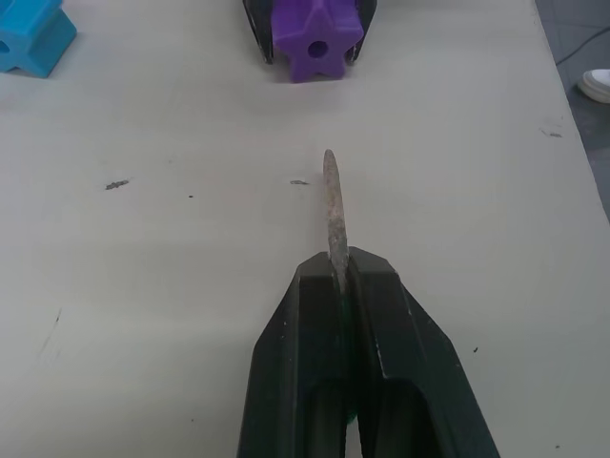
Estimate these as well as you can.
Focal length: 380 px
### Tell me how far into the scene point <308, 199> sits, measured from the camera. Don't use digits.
twelve centimetres

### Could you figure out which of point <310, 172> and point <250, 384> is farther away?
point <310, 172>

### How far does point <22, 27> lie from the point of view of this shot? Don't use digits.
thirteen centimetres

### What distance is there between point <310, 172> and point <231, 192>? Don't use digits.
three centimetres

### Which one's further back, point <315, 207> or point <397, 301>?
point <315, 207>

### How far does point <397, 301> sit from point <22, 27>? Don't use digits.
sixteen centimetres

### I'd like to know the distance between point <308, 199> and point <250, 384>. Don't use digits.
seven centimetres

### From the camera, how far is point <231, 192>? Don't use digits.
twelve centimetres

